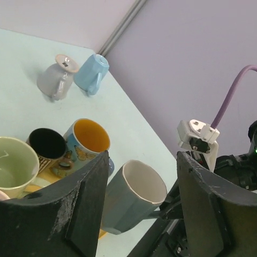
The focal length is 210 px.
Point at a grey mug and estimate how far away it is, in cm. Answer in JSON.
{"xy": [133, 198], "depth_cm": 28.8}
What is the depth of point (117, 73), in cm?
98.4
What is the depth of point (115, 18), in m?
0.863
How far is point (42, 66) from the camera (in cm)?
62.7
